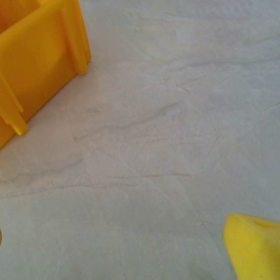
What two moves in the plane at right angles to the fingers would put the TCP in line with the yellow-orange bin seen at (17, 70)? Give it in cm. Move 7.0 cm left and 4.4 cm up.
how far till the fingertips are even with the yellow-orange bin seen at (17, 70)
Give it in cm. I'd say 11.0 cm.
